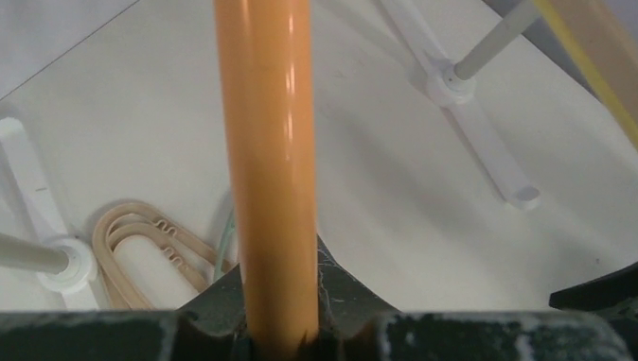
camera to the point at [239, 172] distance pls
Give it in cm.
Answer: About 6.1 cm
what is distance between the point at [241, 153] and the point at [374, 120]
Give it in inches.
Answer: About 19.1 in
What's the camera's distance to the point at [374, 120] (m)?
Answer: About 0.532 m
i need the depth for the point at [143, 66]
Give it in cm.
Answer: About 49.9 cm
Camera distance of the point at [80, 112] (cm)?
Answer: About 47.0 cm
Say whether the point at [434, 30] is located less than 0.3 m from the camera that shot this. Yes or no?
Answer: No
